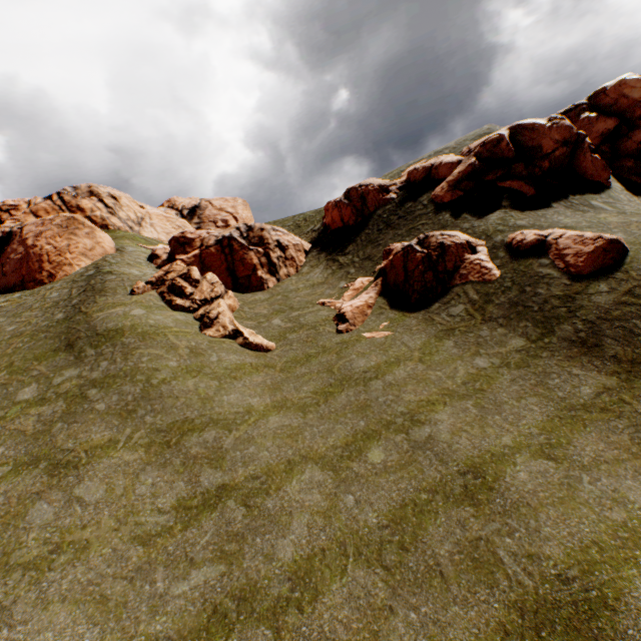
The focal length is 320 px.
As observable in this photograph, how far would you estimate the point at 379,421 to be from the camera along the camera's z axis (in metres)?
12.6

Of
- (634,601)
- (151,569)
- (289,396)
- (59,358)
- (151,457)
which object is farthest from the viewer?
(59,358)

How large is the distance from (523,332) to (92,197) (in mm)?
55862

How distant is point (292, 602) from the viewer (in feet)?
26.5

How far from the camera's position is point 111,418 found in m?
13.2

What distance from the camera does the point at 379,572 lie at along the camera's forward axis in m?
8.37

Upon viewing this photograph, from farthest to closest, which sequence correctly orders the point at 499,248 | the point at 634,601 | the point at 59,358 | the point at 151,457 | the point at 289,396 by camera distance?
the point at 499,248, the point at 59,358, the point at 289,396, the point at 151,457, the point at 634,601

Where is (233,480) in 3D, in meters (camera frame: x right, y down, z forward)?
(-3.00, 5.53, 11.09)

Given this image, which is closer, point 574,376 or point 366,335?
point 574,376

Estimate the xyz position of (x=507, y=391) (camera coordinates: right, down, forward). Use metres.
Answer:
(7.30, 2.76, 12.53)

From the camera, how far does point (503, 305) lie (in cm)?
1602

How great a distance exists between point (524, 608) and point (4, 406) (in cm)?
1959

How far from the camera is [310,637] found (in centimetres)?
747

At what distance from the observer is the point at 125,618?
8.04 metres

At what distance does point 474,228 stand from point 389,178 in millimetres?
15663

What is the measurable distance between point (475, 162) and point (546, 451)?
68.7ft

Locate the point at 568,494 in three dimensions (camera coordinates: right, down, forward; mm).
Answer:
(6864, 4812, 8875)

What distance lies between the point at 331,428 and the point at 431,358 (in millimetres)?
5996

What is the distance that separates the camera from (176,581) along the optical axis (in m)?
8.73

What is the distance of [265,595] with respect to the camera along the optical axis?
8.27 m

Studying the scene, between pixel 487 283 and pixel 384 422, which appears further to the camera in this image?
pixel 487 283

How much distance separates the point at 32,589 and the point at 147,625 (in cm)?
340

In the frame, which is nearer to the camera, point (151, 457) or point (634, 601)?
point (634, 601)
